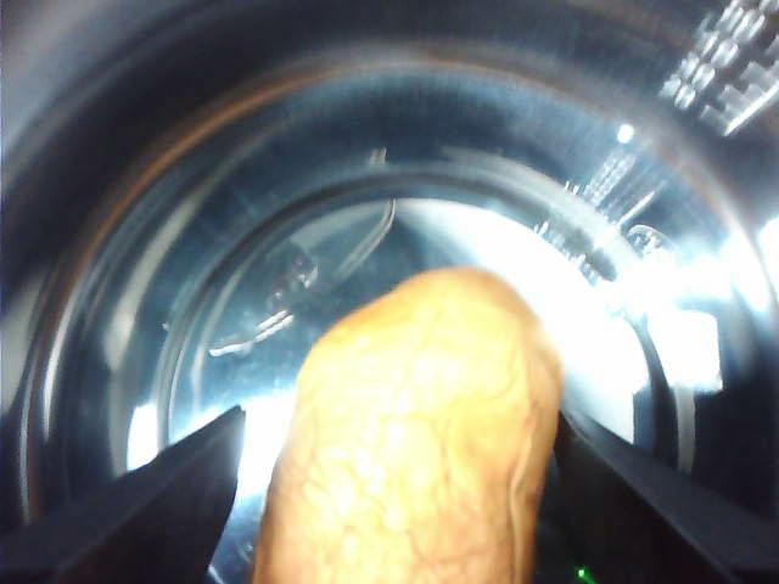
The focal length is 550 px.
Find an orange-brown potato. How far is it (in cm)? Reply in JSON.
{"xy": [409, 471], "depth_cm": 8.1}
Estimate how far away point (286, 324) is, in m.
0.157
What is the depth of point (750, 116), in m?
0.105
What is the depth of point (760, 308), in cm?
12.1
